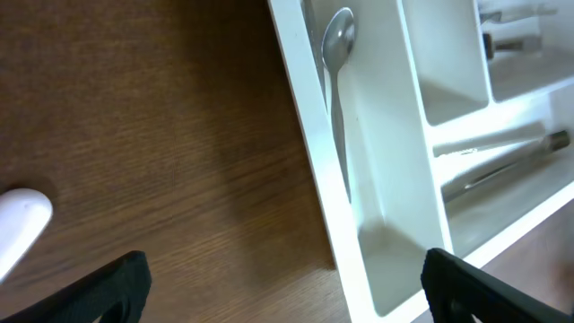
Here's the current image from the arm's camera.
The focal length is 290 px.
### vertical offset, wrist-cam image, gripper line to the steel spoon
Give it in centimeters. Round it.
Up 6 cm

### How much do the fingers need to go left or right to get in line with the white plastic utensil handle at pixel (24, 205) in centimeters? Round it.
Left 13 cm

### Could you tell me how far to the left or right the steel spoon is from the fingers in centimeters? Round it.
Right 4 cm

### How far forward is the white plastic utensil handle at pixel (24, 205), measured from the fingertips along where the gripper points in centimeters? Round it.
4 cm

